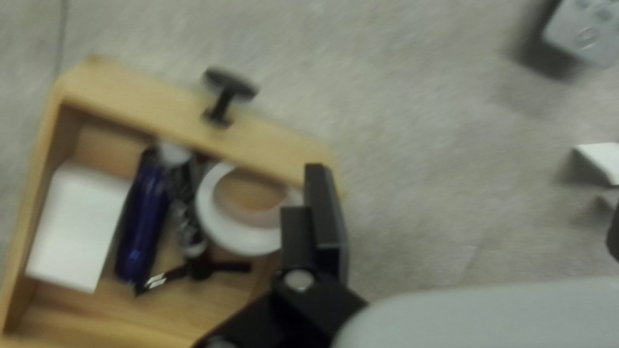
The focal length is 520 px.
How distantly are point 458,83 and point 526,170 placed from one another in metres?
0.08

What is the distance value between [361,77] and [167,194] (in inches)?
5.53

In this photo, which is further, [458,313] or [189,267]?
[189,267]

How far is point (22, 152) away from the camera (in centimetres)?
33.1

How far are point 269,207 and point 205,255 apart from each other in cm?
5.8

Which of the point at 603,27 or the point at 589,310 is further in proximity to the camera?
the point at 603,27

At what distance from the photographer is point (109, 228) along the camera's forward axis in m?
0.30

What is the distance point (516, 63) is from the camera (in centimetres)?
31.9

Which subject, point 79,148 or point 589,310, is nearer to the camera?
point 589,310

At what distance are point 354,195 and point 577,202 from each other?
6.13 inches

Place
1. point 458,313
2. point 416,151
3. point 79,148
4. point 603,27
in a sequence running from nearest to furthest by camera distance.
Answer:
1. point 458,313
2. point 603,27
3. point 79,148
4. point 416,151

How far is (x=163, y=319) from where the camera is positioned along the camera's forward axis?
366 millimetres

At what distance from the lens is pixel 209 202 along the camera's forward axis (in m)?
0.31

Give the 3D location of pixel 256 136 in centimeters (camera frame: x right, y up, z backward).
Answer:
(-3.2, 2.2, -30.4)

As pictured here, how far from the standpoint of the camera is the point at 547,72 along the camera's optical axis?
0.32m

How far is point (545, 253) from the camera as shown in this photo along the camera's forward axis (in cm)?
38.7

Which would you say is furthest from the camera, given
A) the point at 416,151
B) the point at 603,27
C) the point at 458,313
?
the point at 416,151

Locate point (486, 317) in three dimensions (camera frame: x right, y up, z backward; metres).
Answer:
(0.026, -0.021, -0.079)

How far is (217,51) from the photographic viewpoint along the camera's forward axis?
0.31 m

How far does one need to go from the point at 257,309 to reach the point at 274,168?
0.562ft

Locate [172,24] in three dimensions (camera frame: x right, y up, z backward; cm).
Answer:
(-8.0, 8.7, -29.9)

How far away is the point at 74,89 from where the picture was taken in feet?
0.83

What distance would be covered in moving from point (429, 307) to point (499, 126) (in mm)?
283
